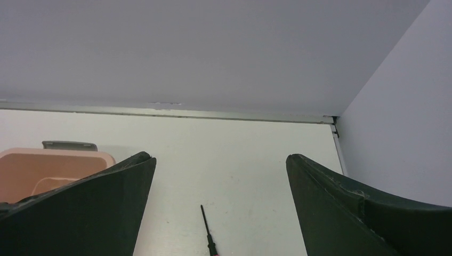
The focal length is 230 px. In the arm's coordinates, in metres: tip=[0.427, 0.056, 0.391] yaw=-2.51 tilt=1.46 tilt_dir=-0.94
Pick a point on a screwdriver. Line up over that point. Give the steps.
Screwdriver: pixel (211, 240)
Spot straight below the gripper: (216, 242)
Error right in the image ≈ -0.011 m
Error up in the image ≈ 0.003 m
Image right, in the arm's axes = (cos(yaw), sin(yaw)) = (cos(-2.51), sin(-2.51)) = (-0.807, -0.590)
Image up, in the arm's axes = (-sin(yaw), cos(yaw)) = (0.590, -0.807)
Move = error right × image right + error up × image up = -0.011 × (-0.807, -0.590) + 0.003 × (0.590, -0.807) = (0.011, 0.004) m
Target = tip + move = (0.427, 0.056) + (0.011, 0.004) = (0.438, 0.060) m
Length of the move = √(0.011² + 0.004²) = 0.012 m
Lined up before the move (within 0.02 m)? 0.012 < 0.02, so yes
